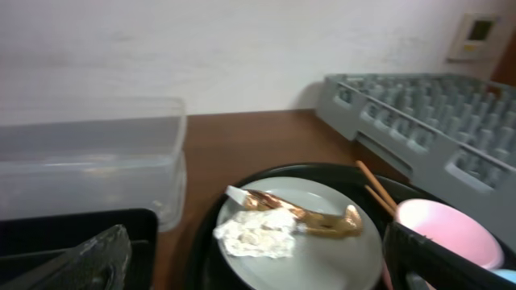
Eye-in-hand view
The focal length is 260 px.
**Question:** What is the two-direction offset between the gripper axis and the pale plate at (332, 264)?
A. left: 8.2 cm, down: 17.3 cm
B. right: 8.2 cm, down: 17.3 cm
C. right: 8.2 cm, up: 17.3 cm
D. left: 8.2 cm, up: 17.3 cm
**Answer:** B

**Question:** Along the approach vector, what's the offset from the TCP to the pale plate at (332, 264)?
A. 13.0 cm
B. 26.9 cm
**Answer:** A

